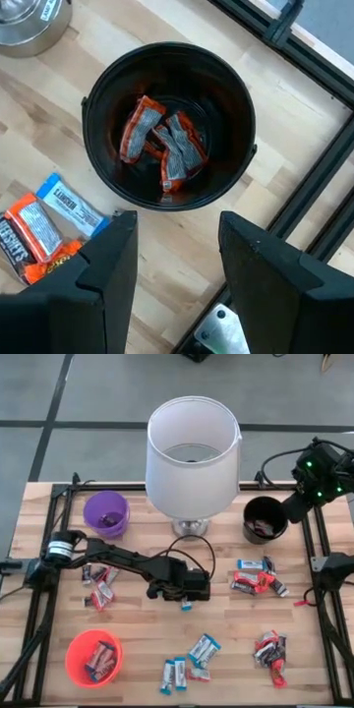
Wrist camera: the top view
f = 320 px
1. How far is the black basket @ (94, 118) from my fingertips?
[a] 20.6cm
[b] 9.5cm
a
